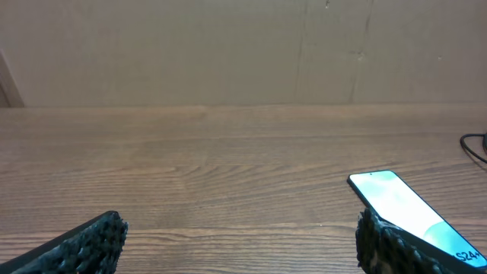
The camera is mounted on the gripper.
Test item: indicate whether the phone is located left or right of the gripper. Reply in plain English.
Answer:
right
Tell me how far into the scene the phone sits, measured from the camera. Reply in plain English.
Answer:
The camera is 33.6cm from the phone.
